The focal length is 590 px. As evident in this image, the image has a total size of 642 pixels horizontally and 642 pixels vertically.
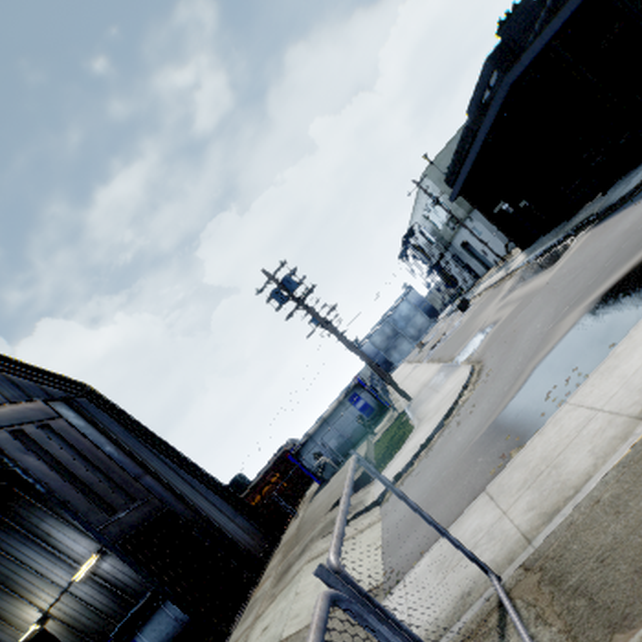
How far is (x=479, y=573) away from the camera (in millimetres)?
6651

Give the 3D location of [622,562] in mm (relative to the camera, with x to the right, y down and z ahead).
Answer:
(2525, 2022, 4504)

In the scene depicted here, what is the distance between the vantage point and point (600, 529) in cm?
518

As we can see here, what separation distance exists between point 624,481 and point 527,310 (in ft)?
51.7

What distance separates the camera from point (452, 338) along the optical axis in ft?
128

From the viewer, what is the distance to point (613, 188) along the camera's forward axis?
79.9 feet

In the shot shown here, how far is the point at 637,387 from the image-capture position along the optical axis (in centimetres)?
701

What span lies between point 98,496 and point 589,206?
23.4 m

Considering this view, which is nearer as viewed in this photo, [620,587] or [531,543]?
[620,587]

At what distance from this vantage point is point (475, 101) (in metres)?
37.0

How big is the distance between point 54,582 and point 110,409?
882 centimetres

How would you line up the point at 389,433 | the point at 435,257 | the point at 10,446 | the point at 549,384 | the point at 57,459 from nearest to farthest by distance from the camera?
the point at 549,384 → the point at 10,446 → the point at 57,459 → the point at 389,433 → the point at 435,257

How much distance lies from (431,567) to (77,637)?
2559 cm

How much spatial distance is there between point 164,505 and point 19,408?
5.93 metres

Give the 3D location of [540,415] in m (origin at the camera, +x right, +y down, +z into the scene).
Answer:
(3.94, 1.74, 10.15)

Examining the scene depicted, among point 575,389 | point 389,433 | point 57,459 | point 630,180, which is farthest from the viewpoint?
point 389,433

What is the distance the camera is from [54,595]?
26502mm

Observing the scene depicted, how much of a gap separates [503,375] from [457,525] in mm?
7666

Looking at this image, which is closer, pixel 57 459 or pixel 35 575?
pixel 57 459

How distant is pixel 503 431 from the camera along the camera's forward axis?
11328 mm

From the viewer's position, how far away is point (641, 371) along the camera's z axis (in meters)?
7.31

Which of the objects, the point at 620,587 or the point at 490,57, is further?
the point at 490,57

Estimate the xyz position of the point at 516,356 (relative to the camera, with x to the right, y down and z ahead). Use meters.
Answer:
(5.45, 1.10, 16.01)
